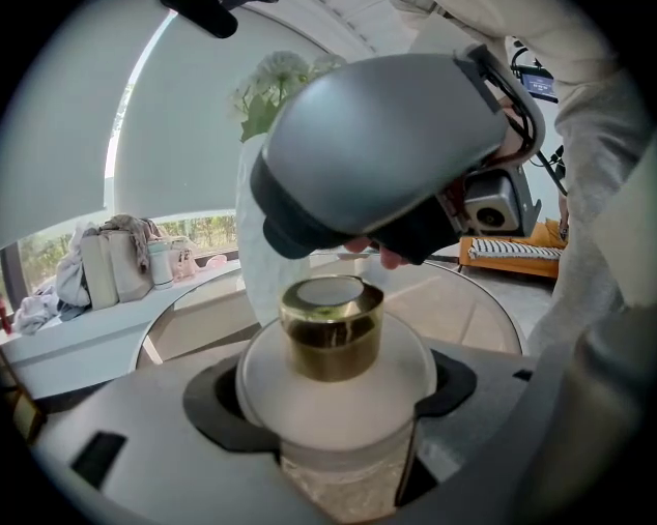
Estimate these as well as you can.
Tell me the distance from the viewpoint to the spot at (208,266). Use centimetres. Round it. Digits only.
73
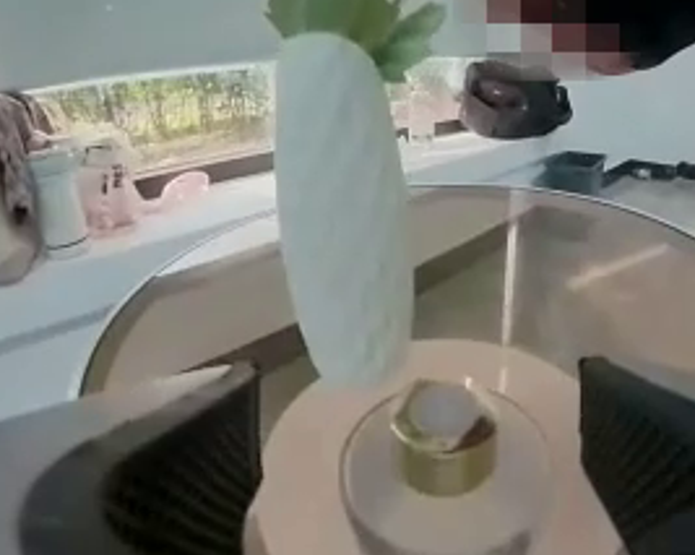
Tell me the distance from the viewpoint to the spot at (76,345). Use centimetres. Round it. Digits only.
72
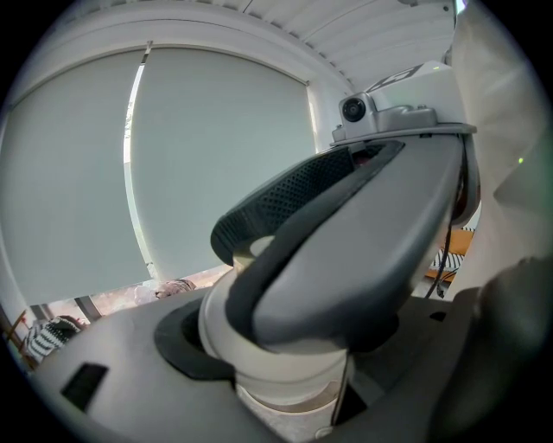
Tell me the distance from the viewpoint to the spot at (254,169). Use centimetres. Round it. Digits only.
104
